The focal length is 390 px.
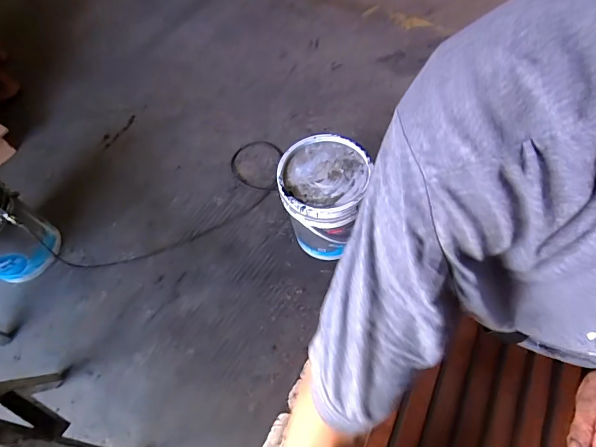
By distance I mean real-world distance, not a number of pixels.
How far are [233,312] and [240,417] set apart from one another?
347mm

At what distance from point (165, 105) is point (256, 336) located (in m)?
1.317

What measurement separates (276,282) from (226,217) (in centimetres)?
39.0

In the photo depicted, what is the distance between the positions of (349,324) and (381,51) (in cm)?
203.7

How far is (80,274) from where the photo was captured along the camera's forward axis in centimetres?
150.5

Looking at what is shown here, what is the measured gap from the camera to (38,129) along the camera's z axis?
1911mm

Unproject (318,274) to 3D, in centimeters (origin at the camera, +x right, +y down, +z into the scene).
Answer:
(7.9, 19.6, 149.1)

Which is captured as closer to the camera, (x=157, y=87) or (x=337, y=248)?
(x=337, y=248)

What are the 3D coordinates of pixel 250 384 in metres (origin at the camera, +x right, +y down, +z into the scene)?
(-0.155, 0.527, 1.285)

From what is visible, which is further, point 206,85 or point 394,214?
point 206,85

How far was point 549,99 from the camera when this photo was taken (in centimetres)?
15.1

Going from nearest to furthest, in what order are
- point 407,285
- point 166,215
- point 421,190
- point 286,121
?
point 421,190
point 407,285
point 166,215
point 286,121

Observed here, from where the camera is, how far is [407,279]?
21.9 cm

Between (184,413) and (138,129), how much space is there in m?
1.333

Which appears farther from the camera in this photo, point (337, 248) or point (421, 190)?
point (337, 248)

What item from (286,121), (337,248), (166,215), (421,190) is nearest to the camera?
(421,190)

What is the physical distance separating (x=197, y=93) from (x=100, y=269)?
1.053 metres

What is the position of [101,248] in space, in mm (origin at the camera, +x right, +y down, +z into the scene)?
(-795, 102, 1624)

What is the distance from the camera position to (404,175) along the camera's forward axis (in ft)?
0.625

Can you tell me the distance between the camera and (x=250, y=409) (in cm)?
128.6

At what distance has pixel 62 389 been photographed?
1319mm

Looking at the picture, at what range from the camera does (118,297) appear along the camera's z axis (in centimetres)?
148.2

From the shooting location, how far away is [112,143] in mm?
1955
